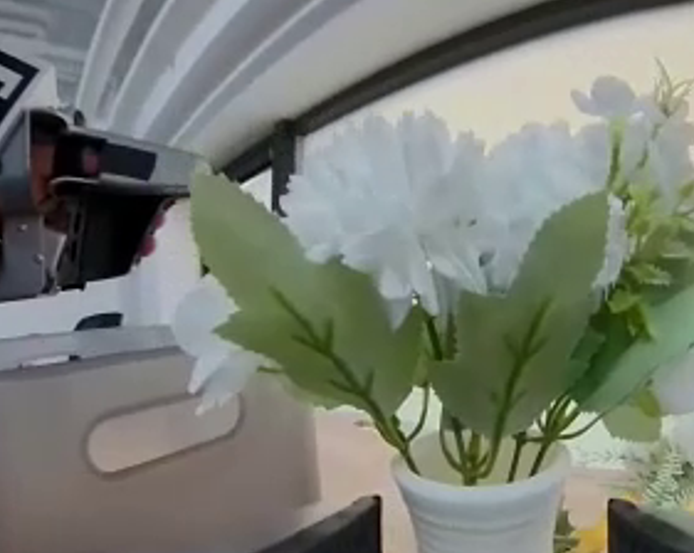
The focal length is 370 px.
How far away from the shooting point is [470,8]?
860 millimetres

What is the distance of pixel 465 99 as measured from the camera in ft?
3.344

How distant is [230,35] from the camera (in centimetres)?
138.0

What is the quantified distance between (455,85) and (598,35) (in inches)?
17.14

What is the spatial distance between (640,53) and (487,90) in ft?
1.389

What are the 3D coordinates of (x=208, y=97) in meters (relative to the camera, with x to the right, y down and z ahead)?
(-0.647, -0.786, 1.693)

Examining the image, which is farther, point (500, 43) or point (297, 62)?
point (297, 62)

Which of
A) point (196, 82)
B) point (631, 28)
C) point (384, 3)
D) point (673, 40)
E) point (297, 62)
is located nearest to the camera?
point (673, 40)

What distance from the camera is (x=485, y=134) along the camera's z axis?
0.966 metres

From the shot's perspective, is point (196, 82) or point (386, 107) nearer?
point (386, 107)

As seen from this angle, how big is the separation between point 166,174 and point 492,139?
2.976 feet

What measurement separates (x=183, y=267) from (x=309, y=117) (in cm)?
119.3

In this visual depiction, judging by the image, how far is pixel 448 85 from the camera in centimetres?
106.7

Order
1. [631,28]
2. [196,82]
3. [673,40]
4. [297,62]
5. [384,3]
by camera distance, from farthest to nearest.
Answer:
[196,82] > [297,62] > [384,3] > [631,28] > [673,40]

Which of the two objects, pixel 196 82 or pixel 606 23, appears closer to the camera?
pixel 606 23

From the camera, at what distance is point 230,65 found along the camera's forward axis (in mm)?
1532

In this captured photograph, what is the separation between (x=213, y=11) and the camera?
1209mm

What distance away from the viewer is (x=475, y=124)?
992 millimetres

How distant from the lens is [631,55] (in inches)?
25.83

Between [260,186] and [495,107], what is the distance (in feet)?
4.005

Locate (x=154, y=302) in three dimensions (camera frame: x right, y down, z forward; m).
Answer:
(-1.121, 0.130, 2.235)

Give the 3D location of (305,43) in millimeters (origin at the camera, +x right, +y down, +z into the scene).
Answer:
(-160, -687, 1088)

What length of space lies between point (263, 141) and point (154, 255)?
959 millimetres
